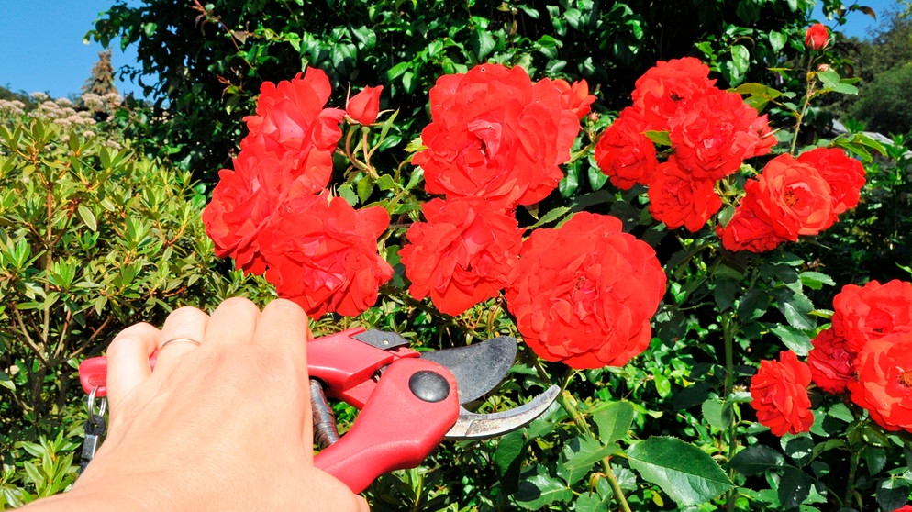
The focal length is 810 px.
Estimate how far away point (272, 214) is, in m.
0.36
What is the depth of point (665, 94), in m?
0.49
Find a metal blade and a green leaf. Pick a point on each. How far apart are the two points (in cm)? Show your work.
Metal blade: at (500, 419), depth ≈ 36.3 cm
Green leaf: at (679, 470), depth ≈ 42.4 cm
Difference across the image ≈ 10.5 cm
Depth difference = 42.4 - 36.3 = 6.1 cm
Total distance = √(difference across the image² + depth difference²) = √(10.5² + 6.1²) = 12.1 cm
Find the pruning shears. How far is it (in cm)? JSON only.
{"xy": [387, 401], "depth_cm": 35.4}
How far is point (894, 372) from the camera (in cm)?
44.8
